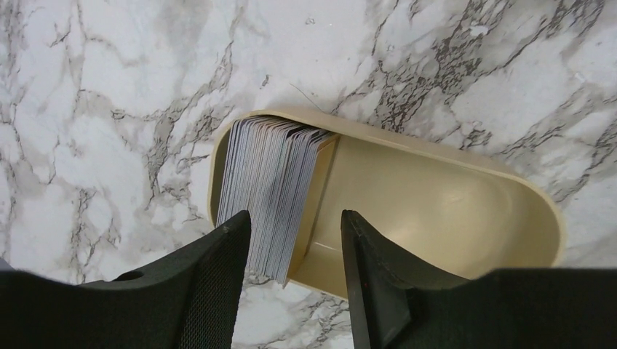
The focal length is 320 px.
Left or right of the gripper: the beige tray at (444, 200)?
Right, judging by the image.
Along the approach direction, how far is the beige tray at (444, 200) past the fingertips?
3.3 centimeters from the fingertips.
